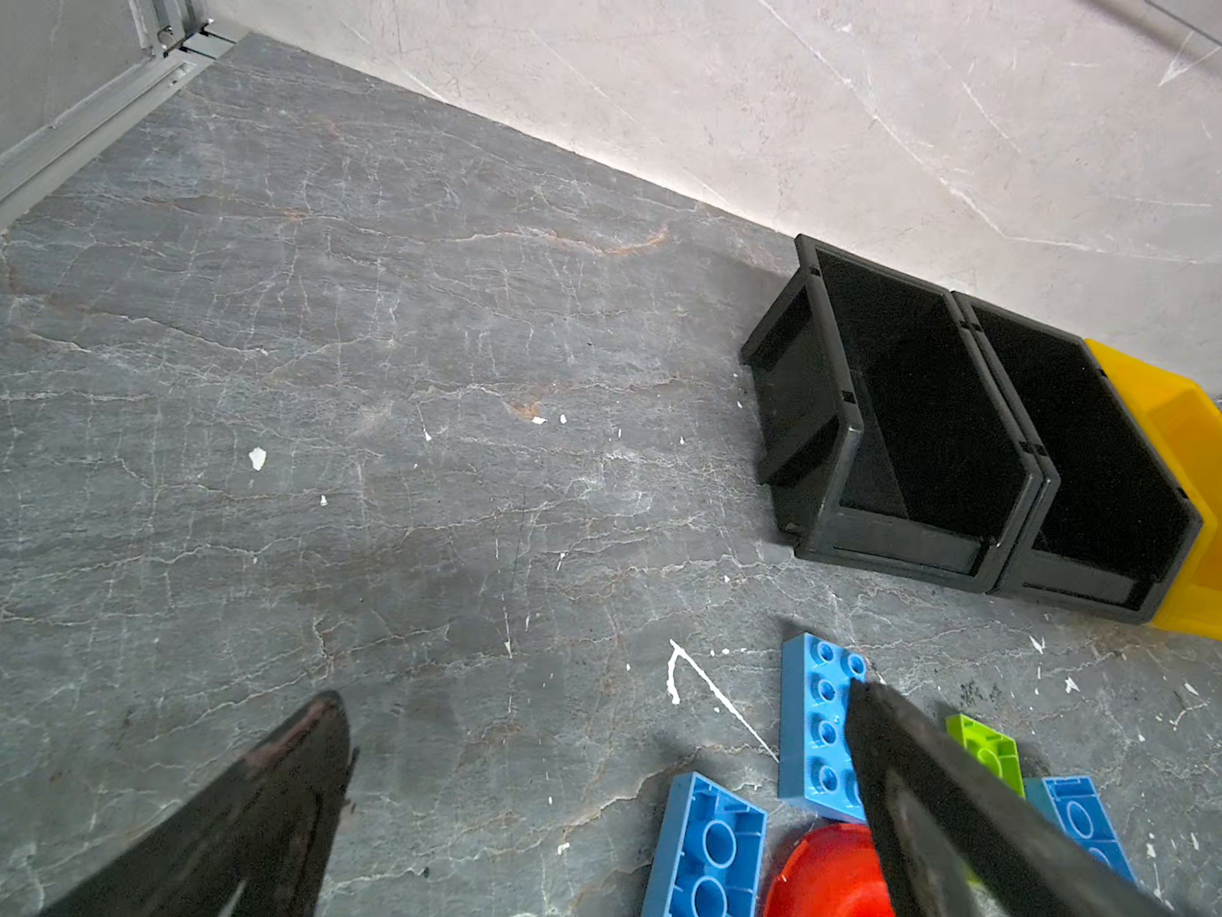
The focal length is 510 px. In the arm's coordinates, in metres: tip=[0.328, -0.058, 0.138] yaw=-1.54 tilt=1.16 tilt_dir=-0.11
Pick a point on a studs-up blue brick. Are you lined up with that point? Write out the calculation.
Studs-up blue brick: pixel (822, 666)
Spot straight below the gripper: (497, 802)
Gap right in the picture ≈ 0.141 m
Gap up in the picture ≈ 0.050 m
Picture right, in the arm's axes = (cos(yaw), sin(yaw)) = (cos(-1.54), sin(-1.54)) = (0.031, -1.000)
Picture up, in the arm's axes = (-sin(yaw), cos(yaw)) = (1.000, 0.031)
Move = gap right * picture right + gap up * picture up = 0.141 * (0.031, -1.000) + 0.050 * (1.000, 0.031) = (0.054, -0.139) m
Goal = tip + move = (0.328, -0.058) + (0.054, -0.139) = (0.382, -0.197) m
Length of the move = sqrt(0.054^2 + (-0.139)^2) = 0.149 m
Lined up (within 0.02 m)? 0.149 >= 0.02, so no
